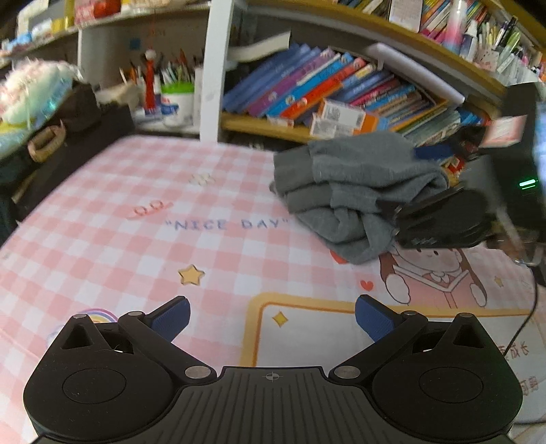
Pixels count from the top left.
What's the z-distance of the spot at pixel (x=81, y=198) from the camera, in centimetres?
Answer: 29.8
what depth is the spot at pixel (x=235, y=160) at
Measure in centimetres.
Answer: 44.2
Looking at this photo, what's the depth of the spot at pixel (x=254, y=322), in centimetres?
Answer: 21.5
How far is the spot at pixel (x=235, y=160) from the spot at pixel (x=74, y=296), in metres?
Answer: 0.345
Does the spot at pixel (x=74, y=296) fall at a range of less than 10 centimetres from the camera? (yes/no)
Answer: no
